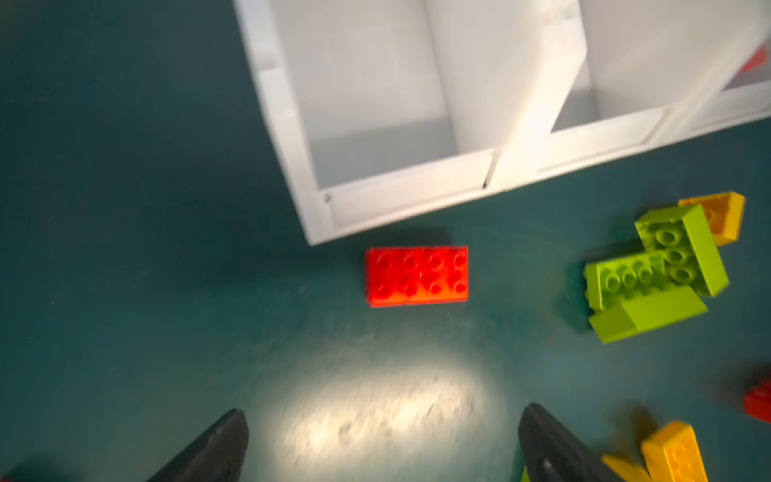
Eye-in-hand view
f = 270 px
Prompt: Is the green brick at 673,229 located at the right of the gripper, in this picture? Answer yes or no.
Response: yes

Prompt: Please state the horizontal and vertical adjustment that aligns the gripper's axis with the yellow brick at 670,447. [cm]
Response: right 23.2 cm, down 13.9 cm

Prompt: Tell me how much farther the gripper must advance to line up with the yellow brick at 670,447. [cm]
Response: approximately 6.3 cm

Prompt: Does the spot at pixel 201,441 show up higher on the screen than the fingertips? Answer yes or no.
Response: no

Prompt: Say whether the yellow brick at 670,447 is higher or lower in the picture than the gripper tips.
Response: lower

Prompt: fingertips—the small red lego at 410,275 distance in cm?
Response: approximately 8.1 cm

